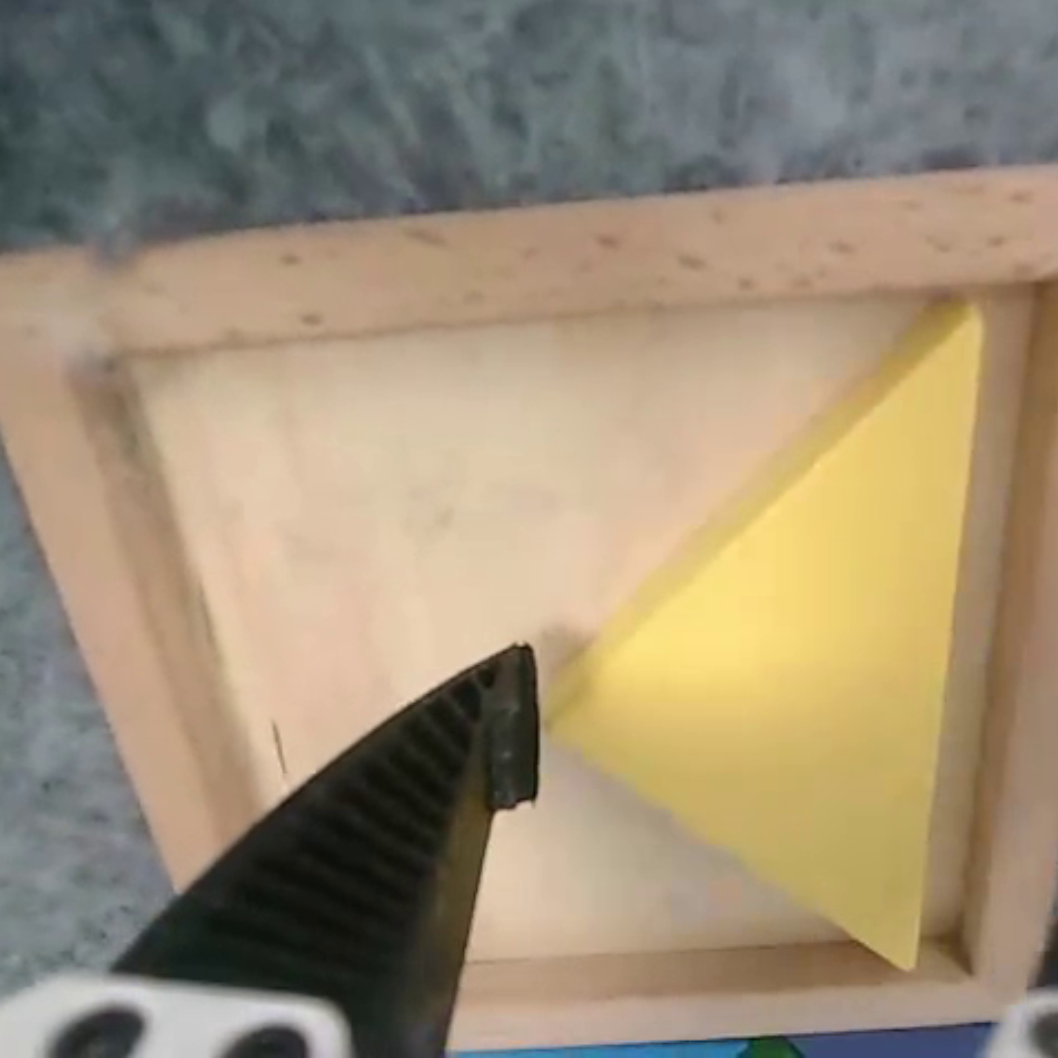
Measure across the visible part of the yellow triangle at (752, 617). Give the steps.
Real span ~ 4.4 cm
Edge pixels: (632, 604), (953, 639)
Apparent span = sqrt((953 - 632)**2 + (639 - 604)**2) = 323 px
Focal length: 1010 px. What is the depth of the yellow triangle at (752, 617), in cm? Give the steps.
Distance from the camera = focal length * real span / apparent span = 1010 * 4.4 / 323 = 13.8 cm
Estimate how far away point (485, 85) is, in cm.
11.5
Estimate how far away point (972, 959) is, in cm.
16.9
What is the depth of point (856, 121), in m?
0.117
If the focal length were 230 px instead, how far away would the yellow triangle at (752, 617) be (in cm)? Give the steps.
Distance from the camera = focal length * real span / apparent span = 230 * 4.4 / 323 = 3.1 cm
